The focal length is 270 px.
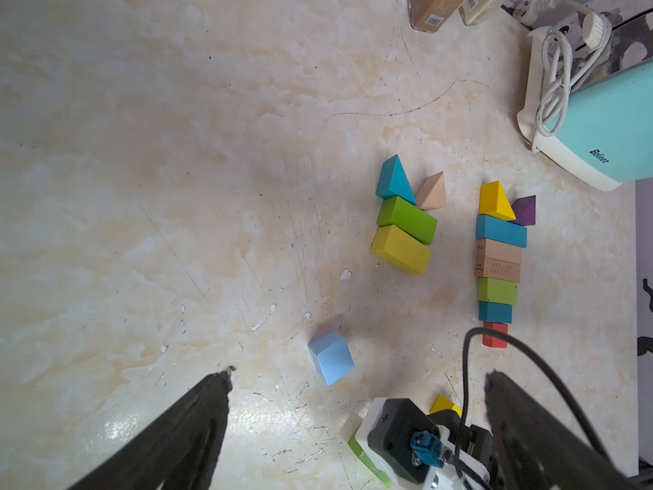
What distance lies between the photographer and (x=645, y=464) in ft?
1.662

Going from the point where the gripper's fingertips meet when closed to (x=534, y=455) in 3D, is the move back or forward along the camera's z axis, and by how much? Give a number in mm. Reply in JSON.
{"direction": "back", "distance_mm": 29}

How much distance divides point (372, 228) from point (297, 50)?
19.5cm

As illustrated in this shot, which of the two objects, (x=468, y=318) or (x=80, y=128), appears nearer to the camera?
(x=80, y=128)

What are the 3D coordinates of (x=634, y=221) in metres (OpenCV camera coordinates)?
(0.667, -0.046, 0.529)

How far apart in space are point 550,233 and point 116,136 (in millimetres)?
578

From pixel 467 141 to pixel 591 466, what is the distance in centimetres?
38.9

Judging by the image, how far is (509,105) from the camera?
40.4 cm

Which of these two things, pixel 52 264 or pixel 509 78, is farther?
pixel 509 78

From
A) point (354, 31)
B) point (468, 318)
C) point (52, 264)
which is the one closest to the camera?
point (52, 264)

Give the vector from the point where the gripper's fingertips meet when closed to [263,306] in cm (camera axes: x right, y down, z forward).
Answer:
(-6.7, 0.6, 16.9)

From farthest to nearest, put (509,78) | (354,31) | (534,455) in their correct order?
(509,78)
(354,31)
(534,455)

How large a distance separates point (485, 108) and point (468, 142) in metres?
0.069

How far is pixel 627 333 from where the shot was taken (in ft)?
1.612

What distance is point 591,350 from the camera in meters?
0.446

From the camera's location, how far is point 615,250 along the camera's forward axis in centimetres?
49.3

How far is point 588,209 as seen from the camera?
0.466m

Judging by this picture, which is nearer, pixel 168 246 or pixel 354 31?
pixel 168 246

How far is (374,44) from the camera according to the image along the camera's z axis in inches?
12.59

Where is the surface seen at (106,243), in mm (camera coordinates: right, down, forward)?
(-168, -2, 228)

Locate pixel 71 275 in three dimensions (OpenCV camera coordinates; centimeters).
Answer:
(-18.6, 2.0, 22.1)

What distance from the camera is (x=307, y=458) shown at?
0.899ft

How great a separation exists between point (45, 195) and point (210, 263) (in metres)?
0.118

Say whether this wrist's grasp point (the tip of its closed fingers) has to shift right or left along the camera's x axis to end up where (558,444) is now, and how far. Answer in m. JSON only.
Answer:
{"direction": "right", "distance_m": 0.044}

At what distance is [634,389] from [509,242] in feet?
1.487

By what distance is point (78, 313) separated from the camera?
0.726 feet

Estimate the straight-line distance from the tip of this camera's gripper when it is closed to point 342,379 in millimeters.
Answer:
210
